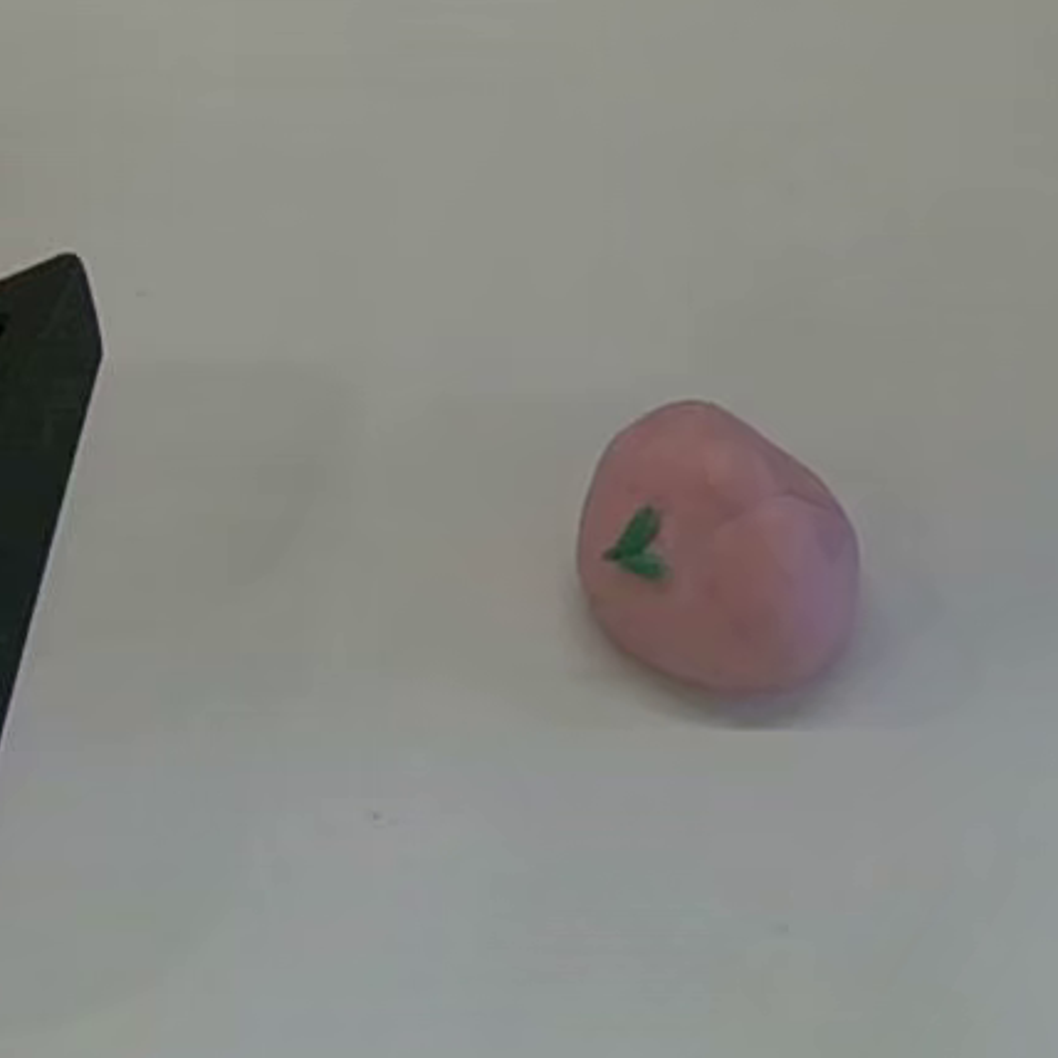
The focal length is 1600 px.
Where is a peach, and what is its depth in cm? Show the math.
Position in the image: (720, 550)
Opposite edges: (594, 472), (843, 655)
Size in the image = √((843 − 594)² + (655 − 472)²) = 309 px
True size ≈ 6.6 cm
Distance = focal length × true size / size in the image = 1600 × 6.6 / 309 = 34.2 cm
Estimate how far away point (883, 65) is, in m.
0.575
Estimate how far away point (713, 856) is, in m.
0.324
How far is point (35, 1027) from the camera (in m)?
0.299
